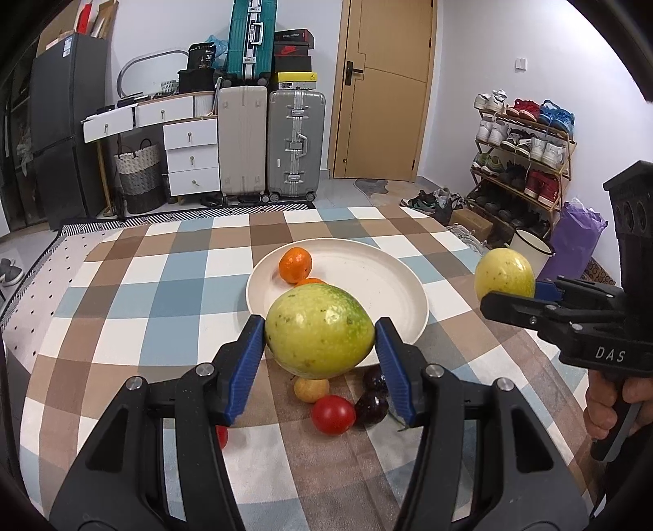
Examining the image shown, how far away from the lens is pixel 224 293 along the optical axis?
27.8 cm

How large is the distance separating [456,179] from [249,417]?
88.18 inches

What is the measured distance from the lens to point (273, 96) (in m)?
1.234

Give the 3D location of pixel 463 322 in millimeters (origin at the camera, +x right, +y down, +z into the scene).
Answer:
(176, 80, 263)

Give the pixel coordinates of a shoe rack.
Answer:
(518, 158)

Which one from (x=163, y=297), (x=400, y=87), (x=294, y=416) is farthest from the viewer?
(x=400, y=87)

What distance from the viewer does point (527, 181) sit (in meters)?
0.993

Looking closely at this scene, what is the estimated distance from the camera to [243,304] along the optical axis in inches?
10.48

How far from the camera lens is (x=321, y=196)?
177.8cm

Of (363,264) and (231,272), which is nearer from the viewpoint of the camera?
(231,272)

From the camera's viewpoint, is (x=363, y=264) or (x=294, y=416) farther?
(x=363, y=264)

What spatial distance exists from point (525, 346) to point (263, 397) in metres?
0.312

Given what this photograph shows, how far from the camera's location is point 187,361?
19.6 centimetres

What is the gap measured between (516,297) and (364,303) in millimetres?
179

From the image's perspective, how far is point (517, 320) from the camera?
112 millimetres

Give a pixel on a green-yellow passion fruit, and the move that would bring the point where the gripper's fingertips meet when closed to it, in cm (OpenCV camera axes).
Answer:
[319,331], offset (0.0, -0.4, -3.1)

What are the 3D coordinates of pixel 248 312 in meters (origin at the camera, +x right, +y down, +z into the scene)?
(-0.076, 0.060, 0.258)

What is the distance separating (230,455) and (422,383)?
15.7cm

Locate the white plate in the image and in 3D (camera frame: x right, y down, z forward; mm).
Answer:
(392, 285), at (91, 37, 305)

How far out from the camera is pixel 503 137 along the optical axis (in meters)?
1.062
